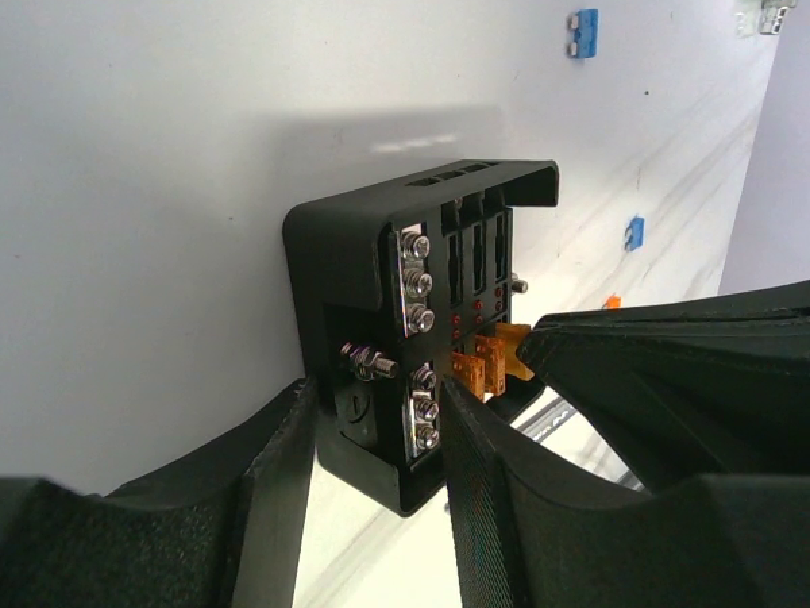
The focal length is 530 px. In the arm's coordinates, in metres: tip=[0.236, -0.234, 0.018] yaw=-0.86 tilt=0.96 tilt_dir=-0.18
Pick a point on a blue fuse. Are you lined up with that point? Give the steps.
Blue fuse: pixel (583, 20)
Going straight down, the gripper lands at: (355, 383)
Gap right in the picture ~ 0.146 m
Gap up in the picture ~ 0.113 m
Picture right, in the arm's axes = (cos(yaw), sin(yaw)) = (cos(-0.86), sin(-0.86)) = (0.652, -0.758)
Picture up, in the arm's axes = (-sin(yaw), cos(yaw)) = (0.758, 0.652)
Move = gap right * picture right + gap up * picture up = 0.146 * (0.652, -0.758) + 0.113 * (0.758, 0.652) = (0.181, -0.037) m
New position = tip + move = (0.236, -0.234) + (0.181, -0.037) = (0.417, -0.271) m
Distance to move = sqrt(0.181**2 + (-0.037)**2) = 0.185 m
Lined up (within 0.02 m)? 0.185 >= 0.02, so no
